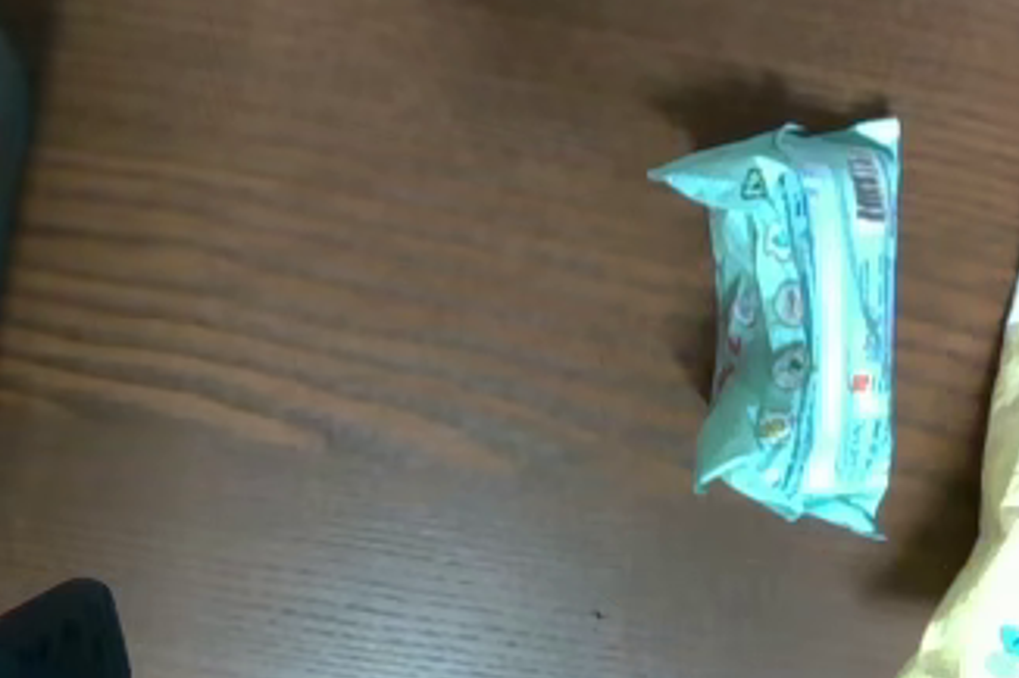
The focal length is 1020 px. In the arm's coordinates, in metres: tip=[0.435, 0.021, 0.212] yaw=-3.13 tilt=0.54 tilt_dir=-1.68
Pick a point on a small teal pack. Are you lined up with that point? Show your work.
Small teal pack: at (795, 189)
Spot straight below the gripper: (545, 450)
Offset right in the picture ≈ 0.066 m
Offset up in the picture ≈ 0.075 m
Picture right, in the arm's axes = (cos(yaw), sin(yaw)) = (cos(-3.13), sin(-3.13)) = (-1.000, -0.012)
Picture up, in the arm's axes = (-sin(yaw), cos(yaw)) = (0.012, -1.000)
Move = offset right · picture right + offset up · picture up = 0.066 · (-1.000, -0.012) + 0.075 · (0.012, -1.000) = (-0.065, -0.076) m
Goal = tip + move = (0.435, 0.021) + (-0.065, -0.076) = (0.370, -0.055) m
Length of the move = √((-0.065)² + (-0.076)²) = 0.100 m
Lined up (within 0.02 m)? 0.100 ≥ 0.02, so no
